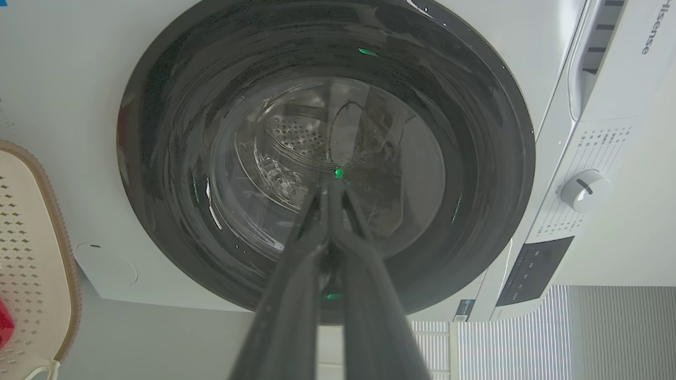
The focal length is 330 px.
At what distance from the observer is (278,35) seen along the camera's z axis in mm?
307

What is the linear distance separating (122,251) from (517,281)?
0.672 metres

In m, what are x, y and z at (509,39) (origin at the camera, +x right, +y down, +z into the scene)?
(0.172, -0.151, 0.317)

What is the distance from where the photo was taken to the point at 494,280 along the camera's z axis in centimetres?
55.5

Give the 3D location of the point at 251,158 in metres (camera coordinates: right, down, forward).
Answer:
(-0.122, -0.044, 0.462)

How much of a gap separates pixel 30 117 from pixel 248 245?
1.117 feet

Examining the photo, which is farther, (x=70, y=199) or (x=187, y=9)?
(x=70, y=199)

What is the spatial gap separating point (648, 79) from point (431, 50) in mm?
270

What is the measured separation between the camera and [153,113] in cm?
36.2

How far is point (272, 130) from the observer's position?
0.442 m

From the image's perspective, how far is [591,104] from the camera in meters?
0.375

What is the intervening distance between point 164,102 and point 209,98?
49mm

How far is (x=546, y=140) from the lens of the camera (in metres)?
0.402

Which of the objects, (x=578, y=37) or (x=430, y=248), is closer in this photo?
(x=578, y=37)

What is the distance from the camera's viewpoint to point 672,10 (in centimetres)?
30.4

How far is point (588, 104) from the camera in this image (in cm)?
37.6

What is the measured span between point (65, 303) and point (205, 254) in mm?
188

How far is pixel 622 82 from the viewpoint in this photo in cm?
35.8

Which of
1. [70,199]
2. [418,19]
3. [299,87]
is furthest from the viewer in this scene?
[70,199]

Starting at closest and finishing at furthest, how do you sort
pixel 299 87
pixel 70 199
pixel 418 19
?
pixel 418 19, pixel 299 87, pixel 70 199

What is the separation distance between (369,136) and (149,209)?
31.1cm

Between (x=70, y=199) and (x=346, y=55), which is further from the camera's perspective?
(x=70, y=199)

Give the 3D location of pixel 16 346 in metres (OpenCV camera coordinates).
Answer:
(-0.421, 0.207, 0.415)
